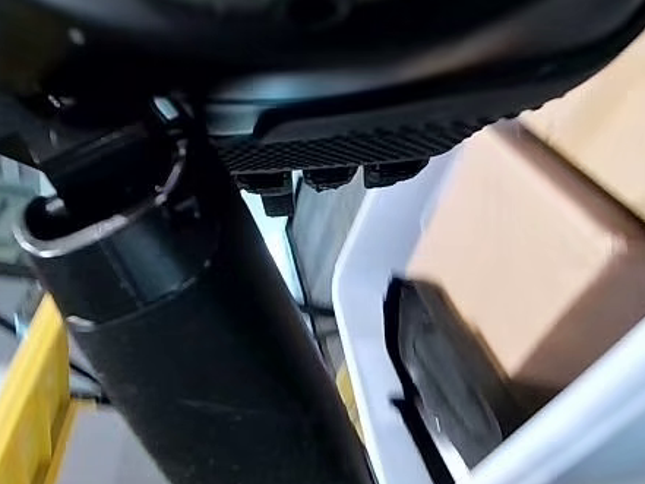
Operator: Hey, which is nearer the camera, the point at (x=135, y=268) or the point at (x=375, y=160)?
[a] the point at (x=135, y=268) [b] the point at (x=375, y=160)
Robot: a
Operator: What's the distance from my viewpoint to the point at (x=234, y=413)?
[a] 4.6 in [b] 2.5 in [c] 1.4 in
Robot: b
Operator: What distance separates the point at (x=383, y=155) from the camera?
[a] 1.6 in [b] 3.1 in [c] 0.9 in
Robot: b
Operator: Measure how far the point at (x=135, y=268) and the point at (x=236, y=366) are from each other.
[a] 0.8 in [b] 1.4 in
Robot: a
Operator: What's the spatial distance between the point at (x=294, y=130) and the point at (x=342, y=462)?
[a] 3.2 in [b] 7.3 in [c] 4.9 in [d] 2.2 in
Robot: d
